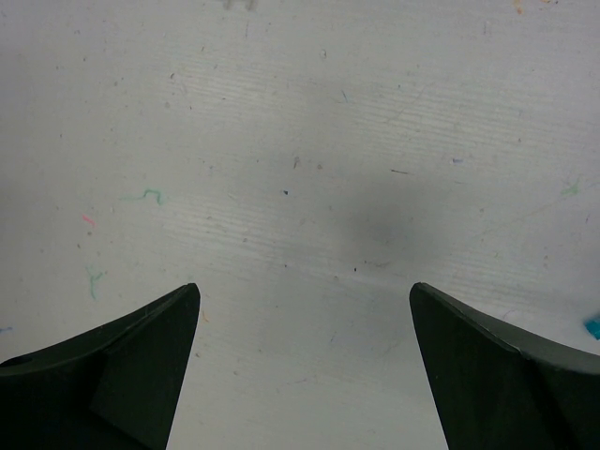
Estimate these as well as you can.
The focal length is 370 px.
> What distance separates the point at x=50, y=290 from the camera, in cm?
29.7 centimetres
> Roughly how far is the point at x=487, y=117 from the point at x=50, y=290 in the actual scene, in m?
0.342 metres
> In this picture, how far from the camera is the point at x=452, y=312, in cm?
10.7 centimetres
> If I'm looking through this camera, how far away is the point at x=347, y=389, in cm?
25.1 centimetres
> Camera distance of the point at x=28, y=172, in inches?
11.1 inches
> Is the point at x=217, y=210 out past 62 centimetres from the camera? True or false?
false
